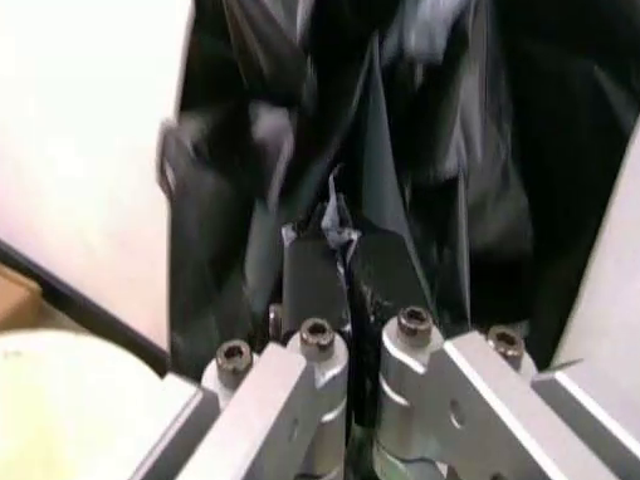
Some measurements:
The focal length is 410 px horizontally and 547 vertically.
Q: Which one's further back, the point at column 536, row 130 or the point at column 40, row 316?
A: The point at column 40, row 316.
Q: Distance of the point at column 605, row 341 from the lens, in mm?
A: 316 mm.
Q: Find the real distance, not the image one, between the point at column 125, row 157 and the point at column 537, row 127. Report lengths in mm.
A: 437 mm.
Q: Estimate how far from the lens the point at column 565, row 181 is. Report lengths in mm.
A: 236 mm.
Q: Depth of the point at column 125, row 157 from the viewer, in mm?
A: 479 mm.
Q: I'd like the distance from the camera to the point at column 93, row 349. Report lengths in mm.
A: 282 mm.
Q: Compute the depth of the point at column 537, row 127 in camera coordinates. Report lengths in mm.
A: 232 mm.
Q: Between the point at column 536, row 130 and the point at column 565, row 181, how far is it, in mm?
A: 28 mm.
